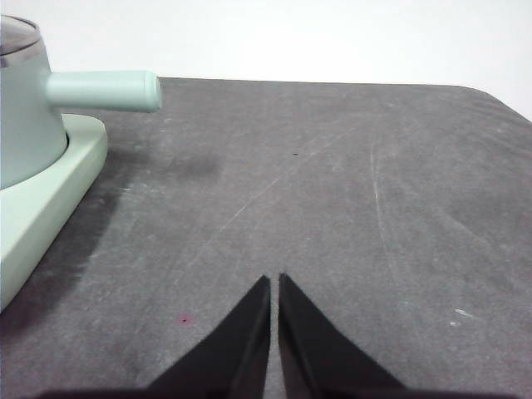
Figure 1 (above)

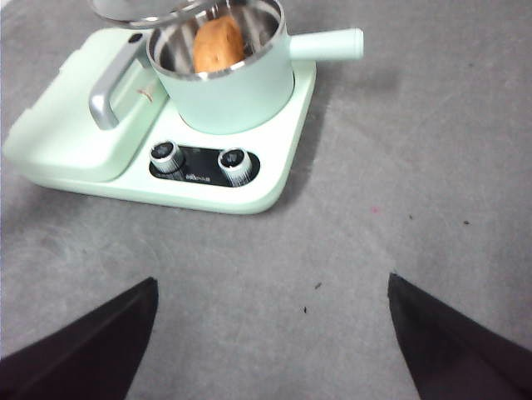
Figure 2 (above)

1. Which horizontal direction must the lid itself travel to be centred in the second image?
Right.
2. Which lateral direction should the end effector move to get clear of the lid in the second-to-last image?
Right.
